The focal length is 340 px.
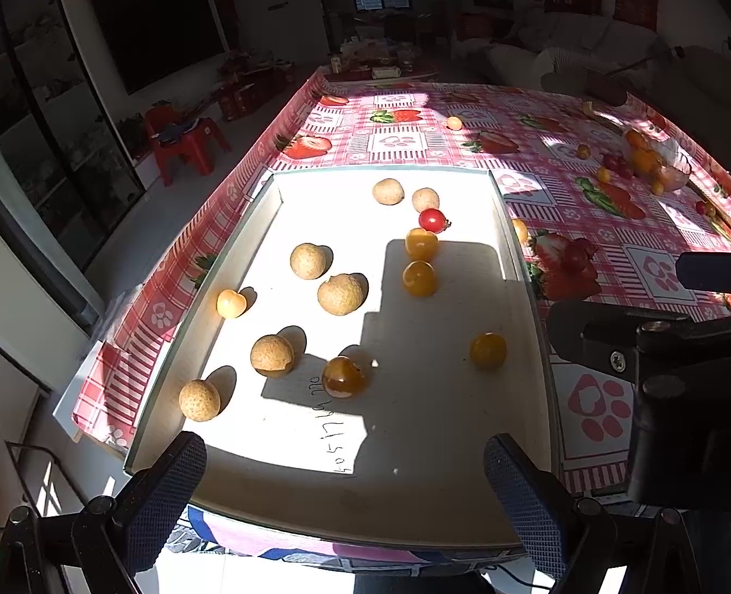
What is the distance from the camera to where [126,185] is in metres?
1.568

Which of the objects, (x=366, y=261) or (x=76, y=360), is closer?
(x=366, y=261)

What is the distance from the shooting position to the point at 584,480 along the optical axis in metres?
0.129

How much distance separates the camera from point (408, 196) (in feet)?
1.003

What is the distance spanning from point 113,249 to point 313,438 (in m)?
1.832

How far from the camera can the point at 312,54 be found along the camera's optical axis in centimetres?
358.2

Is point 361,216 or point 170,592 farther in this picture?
point 170,592

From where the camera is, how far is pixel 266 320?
221 millimetres

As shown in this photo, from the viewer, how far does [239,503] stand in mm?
138

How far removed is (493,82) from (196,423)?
2.971m

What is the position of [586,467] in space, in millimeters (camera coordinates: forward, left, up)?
(134, -121, -86)

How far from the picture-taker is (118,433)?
0.148 m

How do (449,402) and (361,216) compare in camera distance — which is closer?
(449,402)

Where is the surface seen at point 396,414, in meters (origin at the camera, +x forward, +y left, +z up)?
(0.167, -0.017, -0.061)

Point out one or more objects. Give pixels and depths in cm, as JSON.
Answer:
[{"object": "white tray", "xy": [530, 304], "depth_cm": 17.2}]

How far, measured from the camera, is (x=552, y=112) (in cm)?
50.3

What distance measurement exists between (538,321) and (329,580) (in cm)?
69.1

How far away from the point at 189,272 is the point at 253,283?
0.171ft
